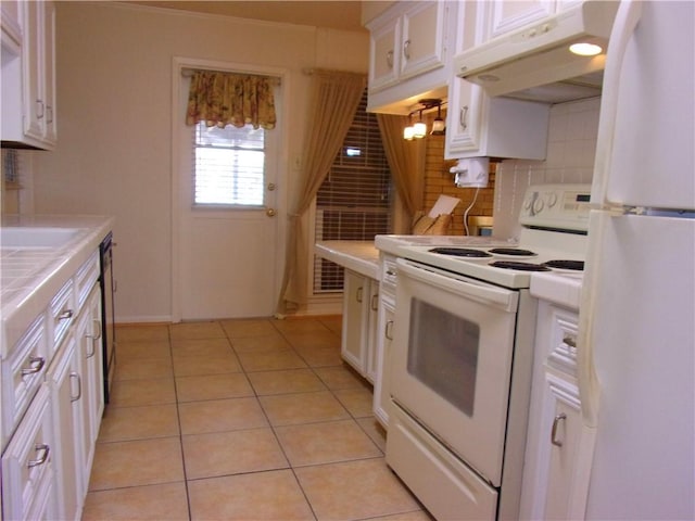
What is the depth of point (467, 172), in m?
2.373
